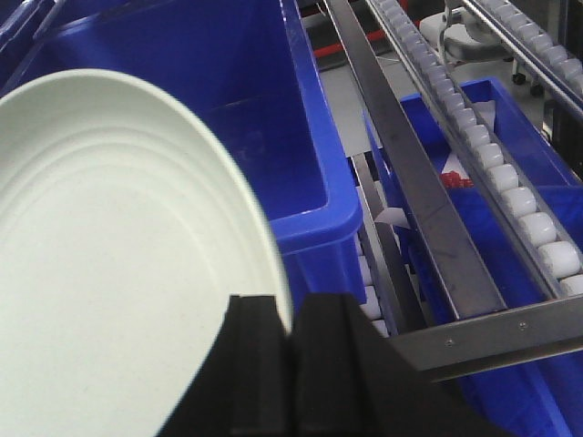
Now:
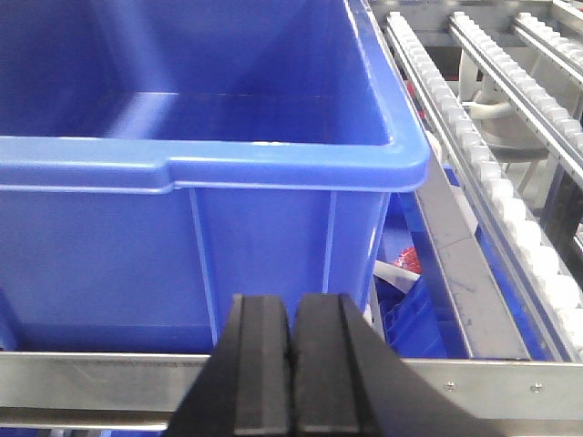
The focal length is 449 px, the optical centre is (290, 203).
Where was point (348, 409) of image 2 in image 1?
on the gripper
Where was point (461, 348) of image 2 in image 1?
[449, 311]
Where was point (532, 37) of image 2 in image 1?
out of view
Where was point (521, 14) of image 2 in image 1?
out of view
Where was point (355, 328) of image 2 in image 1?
on the gripper
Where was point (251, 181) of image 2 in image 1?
hidden
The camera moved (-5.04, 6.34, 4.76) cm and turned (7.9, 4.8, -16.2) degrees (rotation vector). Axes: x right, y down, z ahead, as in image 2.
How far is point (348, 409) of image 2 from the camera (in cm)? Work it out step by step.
In image 1: it moves with the camera, so can't triangulate
Depth by eye ~ 7.3 cm
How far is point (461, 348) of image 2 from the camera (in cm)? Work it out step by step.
In image 1: (449, 311)
Lens distortion: small
Without the rotation = (449, 311) rotated by (-7.9, -4.8, 16.2) degrees = (369, 412)
Shift in x = 369 - 461 = -92 px
Pixels from centre = 369 - 290 = 79 px
Depth = (focal length * move right - pixels from centre * move ahead) / shift = (449 * (-5.04) - 79 * 4.76) / (-92) = (-2262.96 - 376.04) / (-92) = -2639 / (-92) = 28.7 cm
